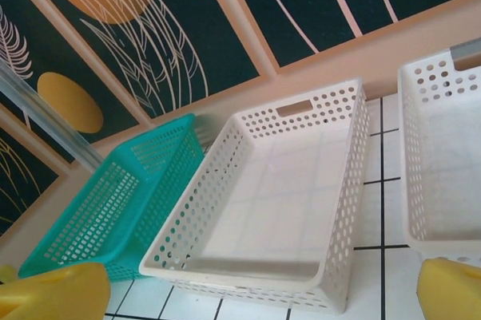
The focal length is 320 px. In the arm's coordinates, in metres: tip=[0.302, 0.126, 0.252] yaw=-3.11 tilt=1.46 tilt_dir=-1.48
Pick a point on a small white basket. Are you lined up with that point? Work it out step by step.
Small white basket: pixel (455, 113)
Spot straight below the gripper: below the picture
Gap right in the picture: about 0.183 m
Gap up in the picture: about 0.331 m
Picture right, in the arm's axes = (cos(yaw), sin(yaw)) = (cos(-3.11), sin(-3.11)) = (-1.000, -0.032)
Picture up, in the arm's axes = (-sin(yaw), cos(yaw)) = (0.032, -1.000)
Move = gap right * picture right + gap up * picture up = 0.183 * (-1.000, -0.032) + 0.331 * (0.032, -1.000) = (-0.172, -0.337) m
Target = tip + move = (0.302, 0.126) + (-0.172, -0.337) = (0.130, -0.211) m
Length of the move = sqrt((-0.172)^2 + (-0.337)^2) = 0.378 m
Lined up (within 0.02 m)? 0.378 >= 0.02, so no
